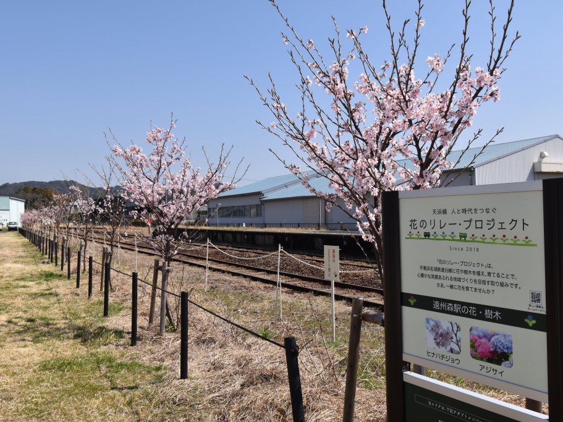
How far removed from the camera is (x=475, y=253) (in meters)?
2.49

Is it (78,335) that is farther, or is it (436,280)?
(78,335)

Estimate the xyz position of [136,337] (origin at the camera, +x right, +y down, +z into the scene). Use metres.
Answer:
(-2.49, 2.18, 8.01)

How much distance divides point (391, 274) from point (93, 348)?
6358 mm

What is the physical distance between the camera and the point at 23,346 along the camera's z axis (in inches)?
311

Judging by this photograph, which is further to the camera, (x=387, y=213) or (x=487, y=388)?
(x=487, y=388)

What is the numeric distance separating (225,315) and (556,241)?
657cm

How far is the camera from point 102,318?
9665mm

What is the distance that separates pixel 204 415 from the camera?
15.9 ft

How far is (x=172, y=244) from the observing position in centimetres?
976

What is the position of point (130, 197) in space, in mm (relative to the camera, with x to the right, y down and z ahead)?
(-3895, -351, 12019)

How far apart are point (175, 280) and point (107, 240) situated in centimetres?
2670

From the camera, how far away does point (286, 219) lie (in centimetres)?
4215

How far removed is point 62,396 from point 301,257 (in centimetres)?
1634

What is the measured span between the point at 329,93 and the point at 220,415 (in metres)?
3.56

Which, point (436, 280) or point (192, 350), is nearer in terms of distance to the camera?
point (436, 280)

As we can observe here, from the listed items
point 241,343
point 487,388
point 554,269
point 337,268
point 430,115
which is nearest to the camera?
point 554,269

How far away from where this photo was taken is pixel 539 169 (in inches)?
1203

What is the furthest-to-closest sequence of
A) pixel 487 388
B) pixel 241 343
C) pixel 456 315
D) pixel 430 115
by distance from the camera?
pixel 241 343 → pixel 487 388 → pixel 430 115 → pixel 456 315

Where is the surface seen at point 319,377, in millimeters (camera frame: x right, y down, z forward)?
(410, 1815, 5034)

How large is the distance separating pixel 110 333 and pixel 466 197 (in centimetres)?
750

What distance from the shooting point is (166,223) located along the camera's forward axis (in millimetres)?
9648

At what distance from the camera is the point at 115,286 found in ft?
43.5
